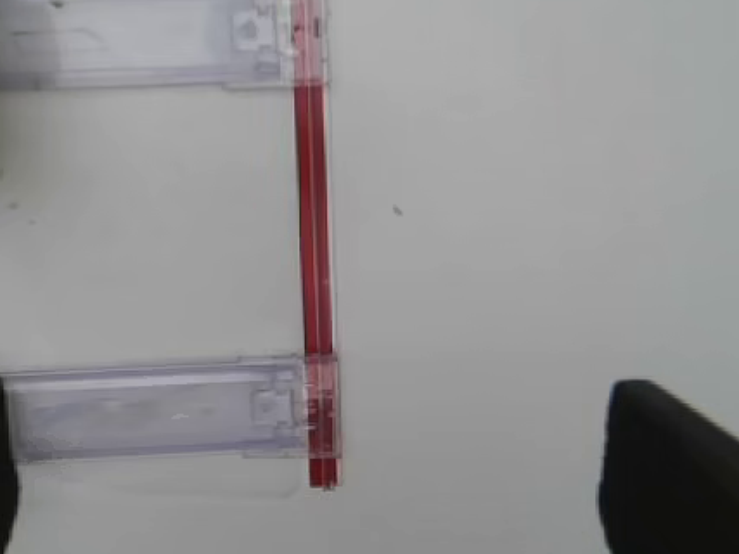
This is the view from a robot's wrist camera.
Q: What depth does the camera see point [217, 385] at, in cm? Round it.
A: 31
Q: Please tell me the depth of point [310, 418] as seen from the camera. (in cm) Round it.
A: 31
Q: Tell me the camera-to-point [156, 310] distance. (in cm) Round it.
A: 30
